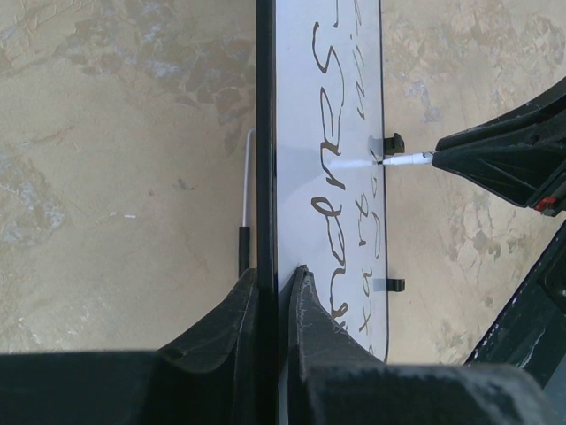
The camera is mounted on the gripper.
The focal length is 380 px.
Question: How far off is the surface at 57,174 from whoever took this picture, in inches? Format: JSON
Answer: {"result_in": 12.7}

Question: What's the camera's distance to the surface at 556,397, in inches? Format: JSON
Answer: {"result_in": 18.8}

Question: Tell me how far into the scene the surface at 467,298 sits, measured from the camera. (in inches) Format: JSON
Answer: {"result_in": 17.8}

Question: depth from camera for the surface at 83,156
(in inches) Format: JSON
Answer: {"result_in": 13.0}

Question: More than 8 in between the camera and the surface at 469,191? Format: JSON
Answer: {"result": true}

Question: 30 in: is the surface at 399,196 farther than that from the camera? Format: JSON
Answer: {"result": false}

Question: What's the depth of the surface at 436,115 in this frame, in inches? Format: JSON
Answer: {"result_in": 17.9}

